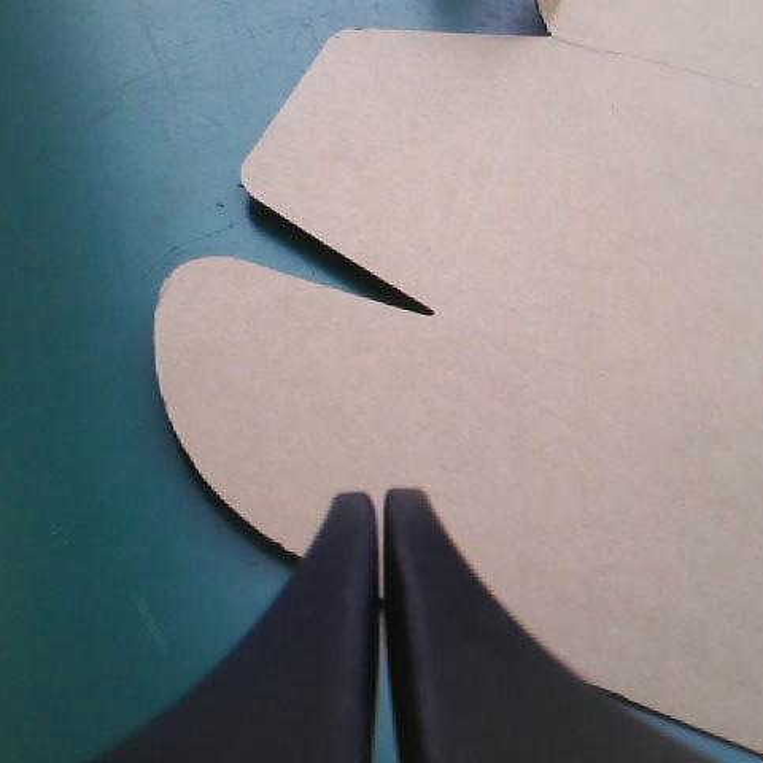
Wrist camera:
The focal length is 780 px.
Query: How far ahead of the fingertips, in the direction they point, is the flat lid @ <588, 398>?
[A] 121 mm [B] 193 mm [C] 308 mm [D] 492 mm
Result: A
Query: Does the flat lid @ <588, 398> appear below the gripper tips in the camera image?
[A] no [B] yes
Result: A
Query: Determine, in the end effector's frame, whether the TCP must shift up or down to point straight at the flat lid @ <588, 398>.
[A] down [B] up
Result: A
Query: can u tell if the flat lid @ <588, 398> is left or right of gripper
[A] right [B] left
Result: A
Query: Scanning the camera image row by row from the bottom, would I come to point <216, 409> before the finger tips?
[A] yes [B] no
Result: B
